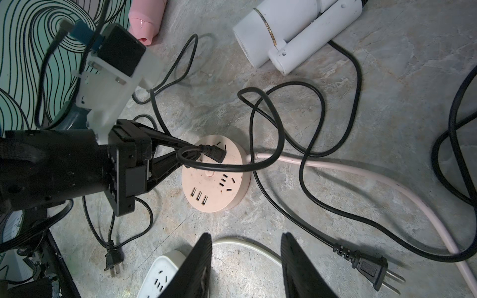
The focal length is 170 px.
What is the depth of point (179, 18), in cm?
41.9
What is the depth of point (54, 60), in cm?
46.5
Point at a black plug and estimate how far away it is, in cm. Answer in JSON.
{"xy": [211, 151], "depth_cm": 23.3}
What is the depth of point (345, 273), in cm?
18.8
